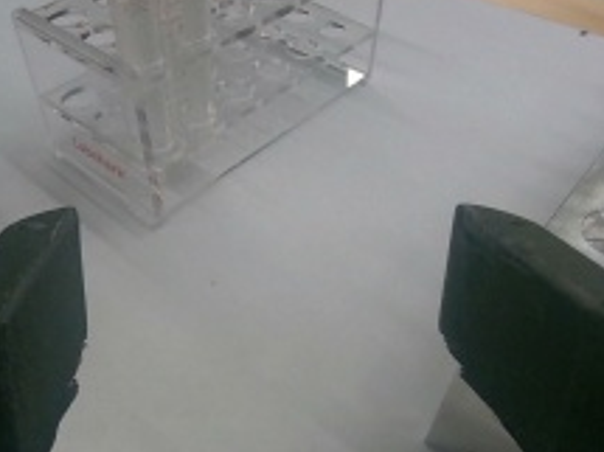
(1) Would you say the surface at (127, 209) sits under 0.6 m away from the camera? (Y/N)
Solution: Y
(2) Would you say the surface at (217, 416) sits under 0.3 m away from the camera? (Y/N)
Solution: Y
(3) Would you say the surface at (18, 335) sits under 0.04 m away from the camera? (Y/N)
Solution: N
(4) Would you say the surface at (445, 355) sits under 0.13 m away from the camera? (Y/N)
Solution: N
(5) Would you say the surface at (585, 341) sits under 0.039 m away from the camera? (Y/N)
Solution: N
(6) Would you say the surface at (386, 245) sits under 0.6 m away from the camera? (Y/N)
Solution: Y
